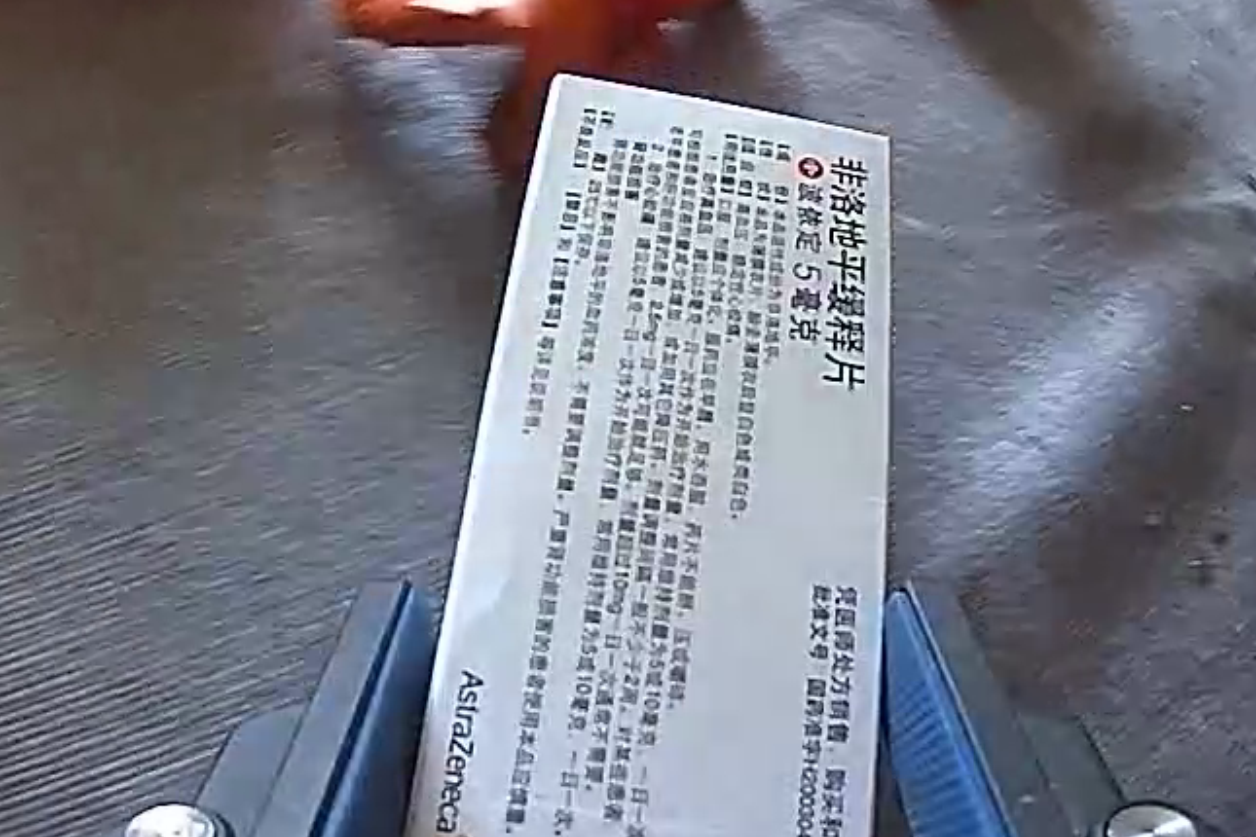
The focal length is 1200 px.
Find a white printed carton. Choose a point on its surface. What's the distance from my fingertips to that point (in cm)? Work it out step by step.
Where the fingertips would meet: at (641, 616), depth ≈ 13.1 cm
White printed carton: at (641, 818), depth ≈ 9.9 cm
Ahead = object depth − fingertip depth = 9.9 − 13.1 = -3.2 cm
Right of the fingertips ≈ 0.0 cm
Down from the fingertips ≈ 1.1 cm
Total distance = √(ahead² + right² + down²) = √((-3.2)² + 0.0² + 1.1²) = 3.4 cm
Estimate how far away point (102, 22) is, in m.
0.18
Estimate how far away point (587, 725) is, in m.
0.10
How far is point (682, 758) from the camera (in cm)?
10.3
